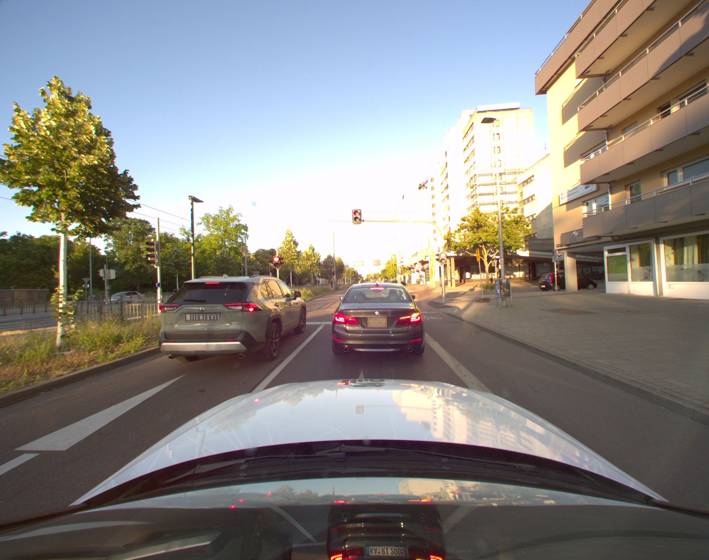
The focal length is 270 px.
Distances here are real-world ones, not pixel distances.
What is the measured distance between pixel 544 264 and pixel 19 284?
72498 mm

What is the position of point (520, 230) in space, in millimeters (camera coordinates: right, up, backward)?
(18246, 5294, -29963)

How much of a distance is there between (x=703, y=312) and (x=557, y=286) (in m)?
13.9

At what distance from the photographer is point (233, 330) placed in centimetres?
438

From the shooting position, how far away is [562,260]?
19333 mm

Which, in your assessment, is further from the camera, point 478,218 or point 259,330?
point 478,218

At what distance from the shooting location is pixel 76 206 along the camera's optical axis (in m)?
5.94

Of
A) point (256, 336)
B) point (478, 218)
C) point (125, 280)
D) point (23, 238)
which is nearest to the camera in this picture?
point (256, 336)

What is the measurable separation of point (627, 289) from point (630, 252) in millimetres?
1853

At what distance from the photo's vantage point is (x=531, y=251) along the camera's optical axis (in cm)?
3593

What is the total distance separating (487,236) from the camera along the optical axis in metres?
29.9

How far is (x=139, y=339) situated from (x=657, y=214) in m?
17.6

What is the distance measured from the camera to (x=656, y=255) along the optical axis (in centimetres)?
1194

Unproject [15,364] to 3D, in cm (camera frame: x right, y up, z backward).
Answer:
(-618, -153, -476)

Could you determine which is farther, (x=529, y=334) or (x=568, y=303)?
(x=568, y=303)

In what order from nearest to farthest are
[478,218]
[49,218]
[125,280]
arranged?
[49,218], [478,218], [125,280]

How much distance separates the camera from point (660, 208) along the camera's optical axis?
33.2ft

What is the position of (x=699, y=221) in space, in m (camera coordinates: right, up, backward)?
(13.02, 2.15, -10.15)

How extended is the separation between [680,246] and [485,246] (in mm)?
20730

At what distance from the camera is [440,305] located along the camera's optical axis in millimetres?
14697

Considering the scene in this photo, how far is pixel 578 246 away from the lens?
16526 millimetres

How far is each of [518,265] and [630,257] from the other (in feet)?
122

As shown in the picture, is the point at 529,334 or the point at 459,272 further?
the point at 459,272
